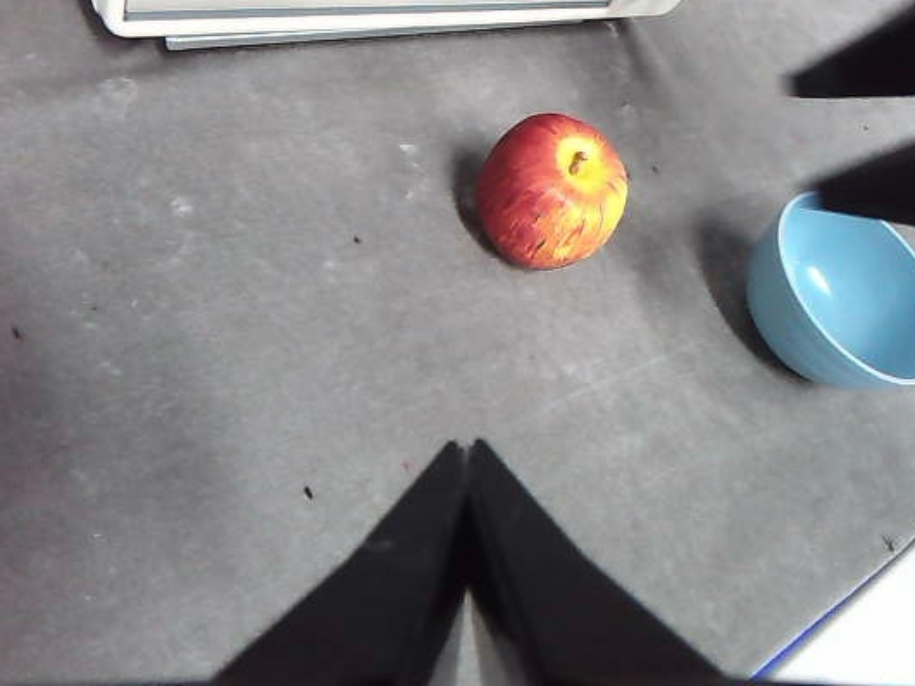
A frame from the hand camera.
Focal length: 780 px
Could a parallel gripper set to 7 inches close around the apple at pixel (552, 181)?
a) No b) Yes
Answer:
b
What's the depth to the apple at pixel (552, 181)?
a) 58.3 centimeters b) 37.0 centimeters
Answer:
b
